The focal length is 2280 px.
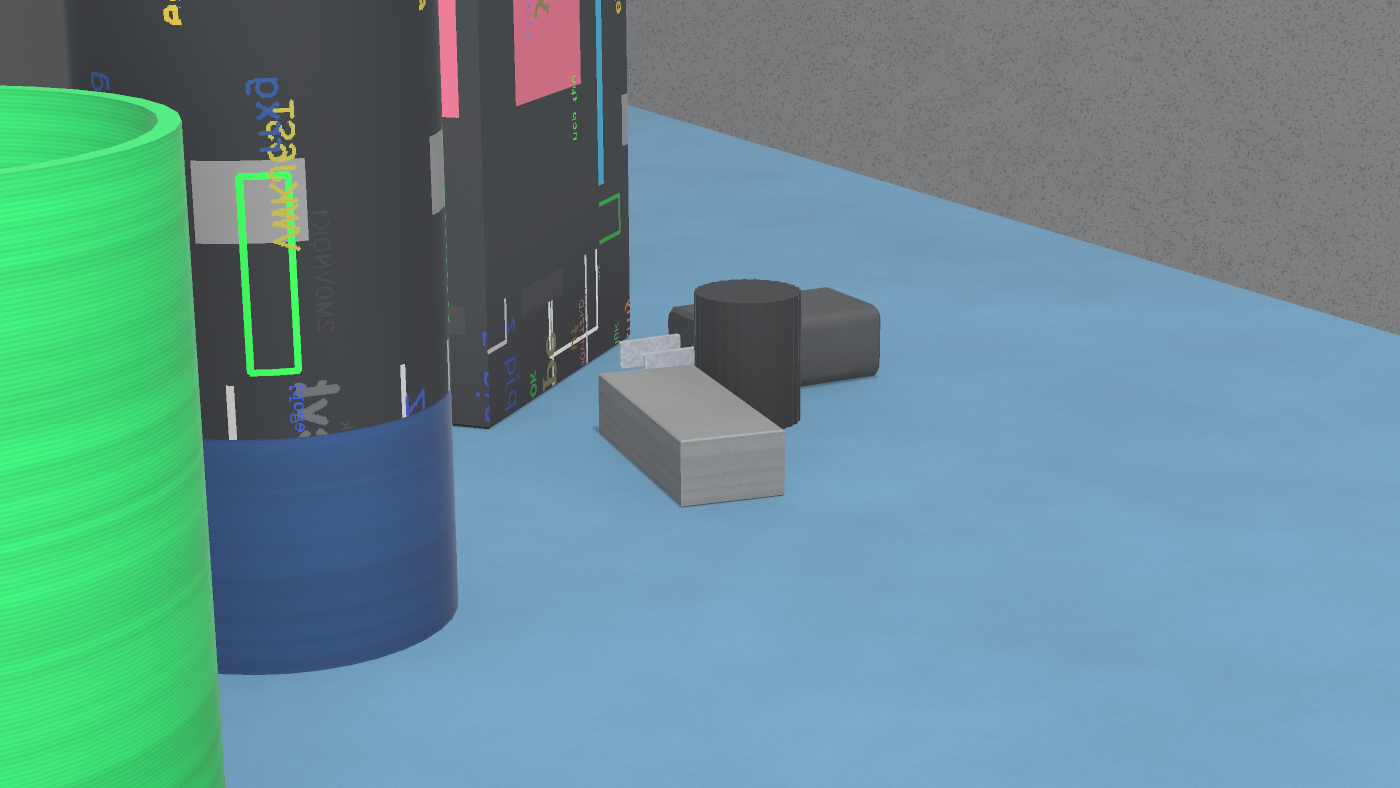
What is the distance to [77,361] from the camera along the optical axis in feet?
0.907

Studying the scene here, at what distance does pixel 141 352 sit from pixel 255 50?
7.4 cm

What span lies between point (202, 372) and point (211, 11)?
56mm

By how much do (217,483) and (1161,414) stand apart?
23.7cm

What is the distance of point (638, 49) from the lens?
10.526ft

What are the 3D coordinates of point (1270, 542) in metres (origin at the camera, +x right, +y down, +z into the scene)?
(0.108, 0.028, 0.432)

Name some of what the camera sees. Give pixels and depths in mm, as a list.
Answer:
- block (692, 435): 452 mm

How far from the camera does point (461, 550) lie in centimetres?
42.9

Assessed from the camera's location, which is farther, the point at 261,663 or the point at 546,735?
the point at 261,663

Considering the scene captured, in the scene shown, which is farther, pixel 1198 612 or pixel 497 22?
pixel 497 22

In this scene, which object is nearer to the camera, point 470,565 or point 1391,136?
point 470,565

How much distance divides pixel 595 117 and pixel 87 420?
11.16 inches

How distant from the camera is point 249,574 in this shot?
36.7 cm

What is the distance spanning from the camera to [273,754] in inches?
13.46

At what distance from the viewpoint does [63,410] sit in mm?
276

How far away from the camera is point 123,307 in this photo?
0.926 ft

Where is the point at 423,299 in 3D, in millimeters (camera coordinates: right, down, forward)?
(-45, -15, 373)

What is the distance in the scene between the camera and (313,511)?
14.40 inches
